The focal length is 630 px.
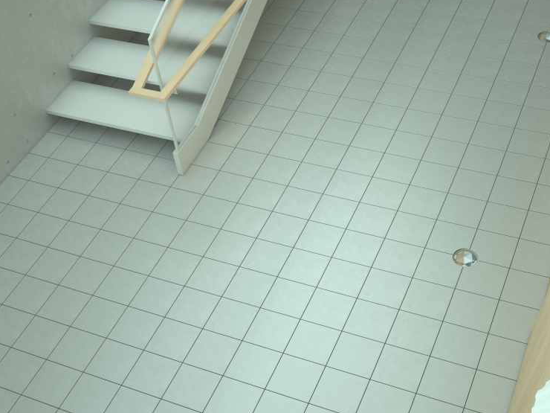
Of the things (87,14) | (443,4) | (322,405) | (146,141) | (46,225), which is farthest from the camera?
(443,4)

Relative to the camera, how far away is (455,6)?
7502 millimetres

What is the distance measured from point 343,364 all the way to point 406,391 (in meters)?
0.48

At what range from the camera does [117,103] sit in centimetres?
647

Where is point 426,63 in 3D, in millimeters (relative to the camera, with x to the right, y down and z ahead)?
(1461, -1300, 6807)

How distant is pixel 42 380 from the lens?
4382mm

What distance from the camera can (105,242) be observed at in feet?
17.6

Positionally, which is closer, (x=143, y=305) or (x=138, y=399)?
(x=138, y=399)

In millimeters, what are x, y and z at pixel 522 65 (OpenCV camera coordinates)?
(2330, -1250, 6638)

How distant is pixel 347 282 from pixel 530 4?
13.6 feet

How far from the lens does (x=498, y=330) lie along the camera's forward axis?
438 centimetres

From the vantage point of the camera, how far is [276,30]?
7491 millimetres

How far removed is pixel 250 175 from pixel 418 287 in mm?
1872

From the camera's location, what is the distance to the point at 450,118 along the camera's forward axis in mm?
6155

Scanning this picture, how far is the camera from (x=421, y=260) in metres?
4.93

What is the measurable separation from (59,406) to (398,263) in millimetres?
2712

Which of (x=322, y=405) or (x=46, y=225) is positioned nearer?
(x=322, y=405)

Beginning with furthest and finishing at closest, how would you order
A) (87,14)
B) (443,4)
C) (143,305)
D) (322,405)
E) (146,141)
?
(443,4) > (87,14) > (146,141) > (143,305) > (322,405)

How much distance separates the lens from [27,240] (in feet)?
17.9

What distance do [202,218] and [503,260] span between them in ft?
7.95

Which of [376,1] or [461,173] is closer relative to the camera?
[461,173]

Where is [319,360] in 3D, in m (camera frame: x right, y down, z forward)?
(0.31, 1.04, 4.31)

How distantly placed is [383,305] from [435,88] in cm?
264
